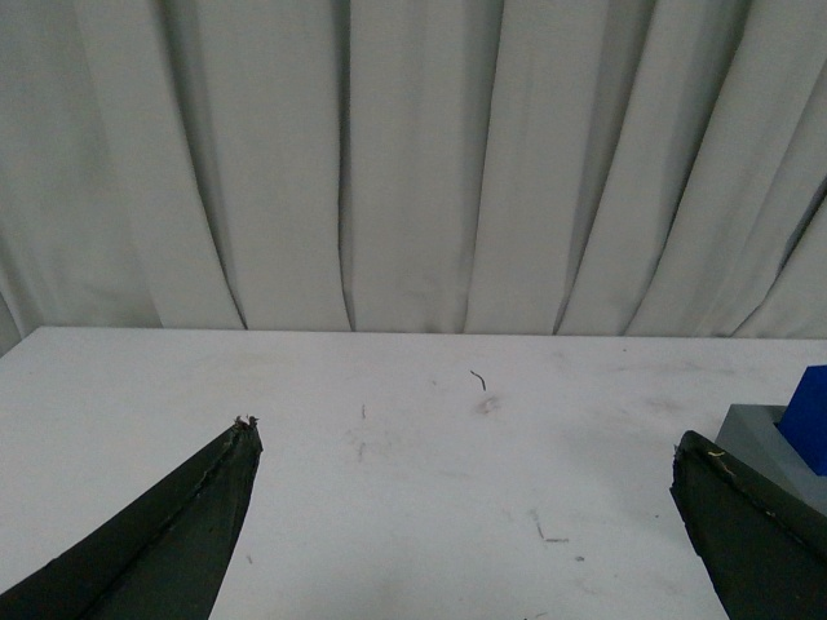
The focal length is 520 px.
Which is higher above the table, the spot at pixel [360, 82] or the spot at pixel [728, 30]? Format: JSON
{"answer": "spot at pixel [728, 30]"}
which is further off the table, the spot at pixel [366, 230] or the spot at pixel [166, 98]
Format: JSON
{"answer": "spot at pixel [166, 98]"}
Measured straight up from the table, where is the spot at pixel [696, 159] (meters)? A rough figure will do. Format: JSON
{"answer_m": 0.22}
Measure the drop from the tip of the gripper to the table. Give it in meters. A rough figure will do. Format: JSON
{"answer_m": 0.27}
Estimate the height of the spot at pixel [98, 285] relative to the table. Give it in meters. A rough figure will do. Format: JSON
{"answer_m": 0.06}
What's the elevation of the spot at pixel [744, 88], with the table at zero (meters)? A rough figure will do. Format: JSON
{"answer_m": 0.29}
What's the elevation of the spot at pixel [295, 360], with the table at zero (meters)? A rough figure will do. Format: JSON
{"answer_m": 0.00}
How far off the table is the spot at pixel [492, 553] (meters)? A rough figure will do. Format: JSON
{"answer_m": 0.00}
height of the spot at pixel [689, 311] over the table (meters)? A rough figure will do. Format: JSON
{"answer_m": 0.04}
